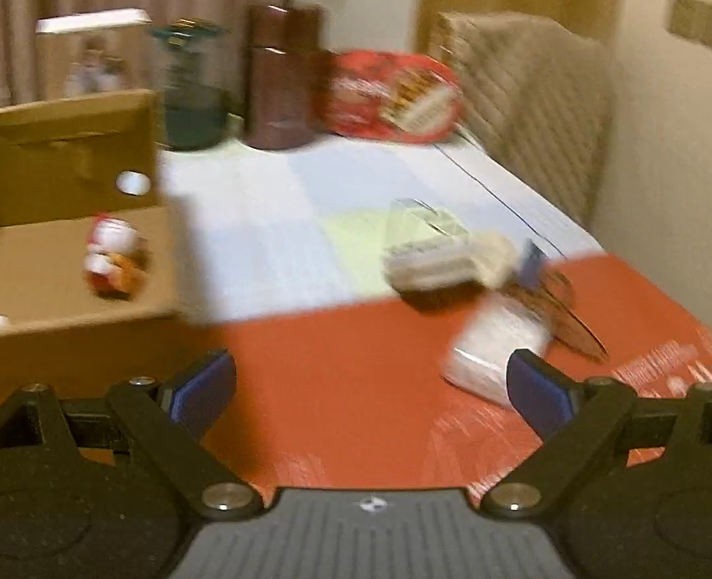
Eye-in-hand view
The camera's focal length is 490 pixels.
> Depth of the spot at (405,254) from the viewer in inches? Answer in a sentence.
Seen from the camera, the spot at (405,254) lies at a depth of 14.7in.
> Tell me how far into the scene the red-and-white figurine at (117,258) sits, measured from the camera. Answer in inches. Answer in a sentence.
The image puts the red-and-white figurine at (117,258) at a depth of 14.3in.
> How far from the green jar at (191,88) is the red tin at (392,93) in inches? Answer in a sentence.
The vector from the red tin at (392,93) to the green jar at (191,88) has a length of 11.1in.
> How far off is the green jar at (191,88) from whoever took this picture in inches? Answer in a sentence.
As far as I can tell, the green jar at (191,88) is 22.2in from the camera.
